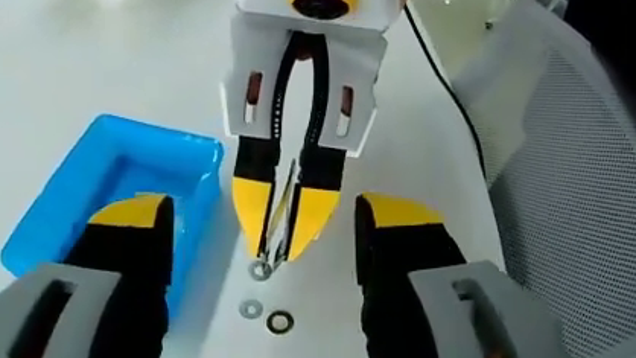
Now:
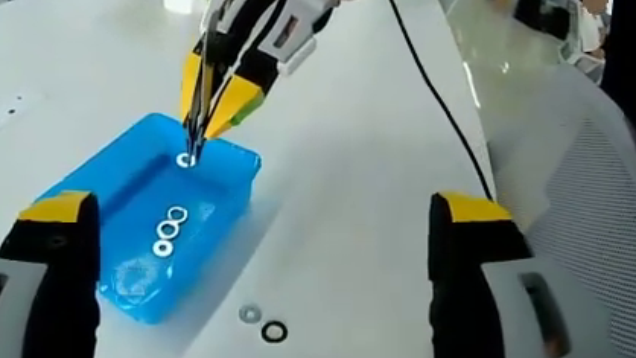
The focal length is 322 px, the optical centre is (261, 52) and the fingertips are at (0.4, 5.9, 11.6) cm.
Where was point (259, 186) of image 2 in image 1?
[227, 169]
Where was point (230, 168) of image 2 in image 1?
[192, 158]
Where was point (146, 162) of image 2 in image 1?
[108, 165]
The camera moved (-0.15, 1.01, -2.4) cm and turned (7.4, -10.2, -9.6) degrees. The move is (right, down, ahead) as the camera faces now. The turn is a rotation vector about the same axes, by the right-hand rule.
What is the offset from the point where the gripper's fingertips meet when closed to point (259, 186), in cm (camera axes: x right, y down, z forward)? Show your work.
Same point in image 1: (227, 169)
Lens distortion: too large to triangulate
Estimated depth ≈ 29.2 cm
Right of the camera ≈ -0.2 cm
Down from the camera ≈ 13.0 cm
Offset = (right, down, depth) − fingertips = (-0.2, 13.0, 29.2) − (0.4, 5.9, 11.6) = (-0.6, 7.1, 17.6) cm
Between the fingers? no
